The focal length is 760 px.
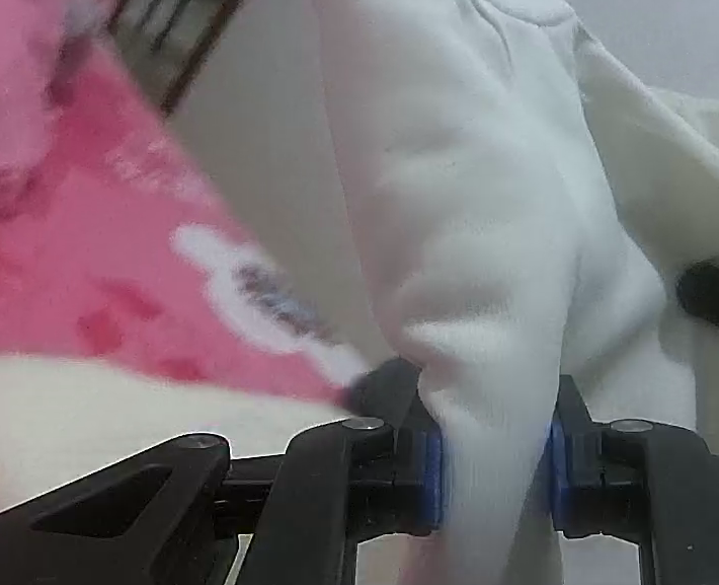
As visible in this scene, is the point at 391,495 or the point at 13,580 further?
the point at 391,495

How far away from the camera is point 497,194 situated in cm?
11.9

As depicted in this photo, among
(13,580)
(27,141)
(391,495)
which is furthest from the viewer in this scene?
(27,141)

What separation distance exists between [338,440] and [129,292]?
541 millimetres

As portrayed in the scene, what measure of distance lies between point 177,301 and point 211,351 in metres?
0.061

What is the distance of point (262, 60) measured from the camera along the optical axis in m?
1.871

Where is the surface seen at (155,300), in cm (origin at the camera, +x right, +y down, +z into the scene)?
(-17.3, 0.9, 62.3)

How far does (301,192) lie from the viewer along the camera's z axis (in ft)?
5.720

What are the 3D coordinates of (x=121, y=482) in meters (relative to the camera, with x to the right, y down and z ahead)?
(-0.031, 0.024, 0.090)

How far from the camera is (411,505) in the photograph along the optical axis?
0.101 meters

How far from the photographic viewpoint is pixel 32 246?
56.5 cm

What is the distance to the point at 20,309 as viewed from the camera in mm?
501

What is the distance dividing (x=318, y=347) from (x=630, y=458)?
25.19 inches

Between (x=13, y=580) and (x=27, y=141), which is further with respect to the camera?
(x=27, y=141)

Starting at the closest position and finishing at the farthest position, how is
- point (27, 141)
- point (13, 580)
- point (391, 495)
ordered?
point (13, 580) < point (391, 495) < point (27, 141)

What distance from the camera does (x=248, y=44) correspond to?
1918 millimetres

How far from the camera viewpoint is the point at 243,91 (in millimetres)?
1904

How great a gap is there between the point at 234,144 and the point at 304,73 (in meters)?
0.268

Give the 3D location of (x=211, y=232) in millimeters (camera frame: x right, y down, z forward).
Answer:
(-159, -61, 796)

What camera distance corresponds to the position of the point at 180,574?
3.13 inches

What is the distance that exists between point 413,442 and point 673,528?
41mm

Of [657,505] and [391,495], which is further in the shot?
[391,495]
